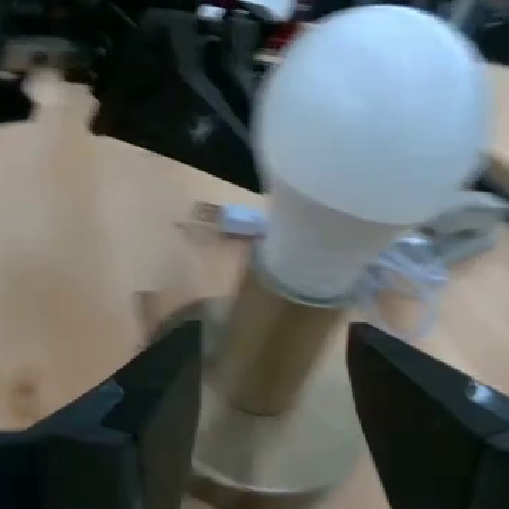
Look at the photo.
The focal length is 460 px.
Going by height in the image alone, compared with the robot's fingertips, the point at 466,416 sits lower.
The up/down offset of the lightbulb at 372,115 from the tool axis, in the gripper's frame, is 0.049m up.
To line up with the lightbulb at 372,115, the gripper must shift right.
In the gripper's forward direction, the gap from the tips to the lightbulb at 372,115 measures 0.007m.
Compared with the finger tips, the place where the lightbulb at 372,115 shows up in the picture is higher.
